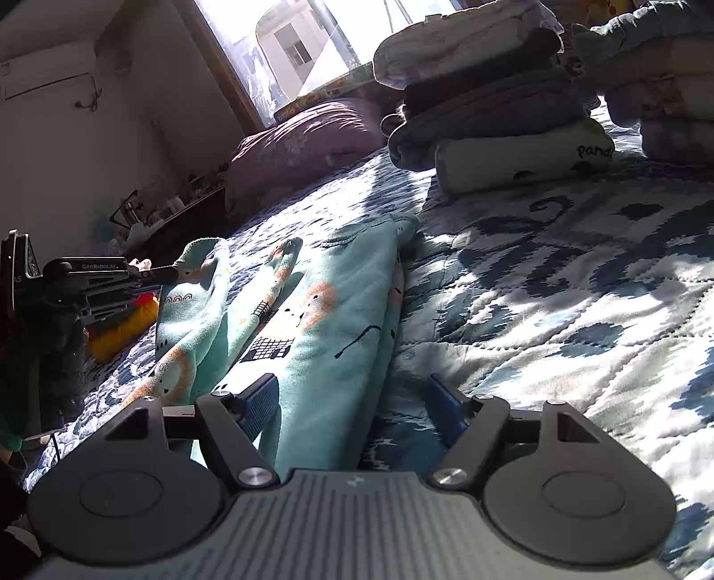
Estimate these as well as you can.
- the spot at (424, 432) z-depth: 12.6cm
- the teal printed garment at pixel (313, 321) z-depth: 19.4cm
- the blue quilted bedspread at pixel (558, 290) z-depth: 15.0cm
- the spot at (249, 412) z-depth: 9.8cm
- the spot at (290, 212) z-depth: 80.9cm
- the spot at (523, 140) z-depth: 26.4cm
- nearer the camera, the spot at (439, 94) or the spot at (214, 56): The spot at (439, 94)
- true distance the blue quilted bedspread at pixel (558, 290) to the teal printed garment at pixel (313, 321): 13.9cm
